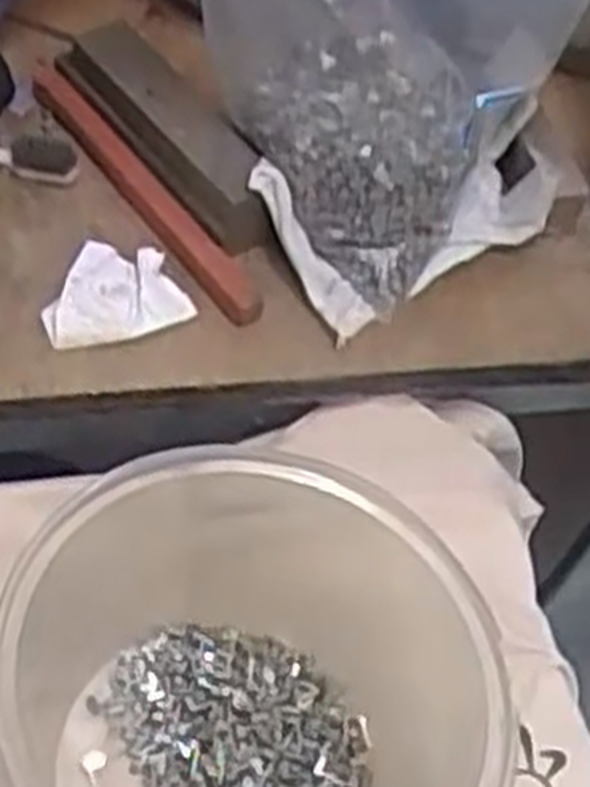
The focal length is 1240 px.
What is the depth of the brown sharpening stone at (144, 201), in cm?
48.4
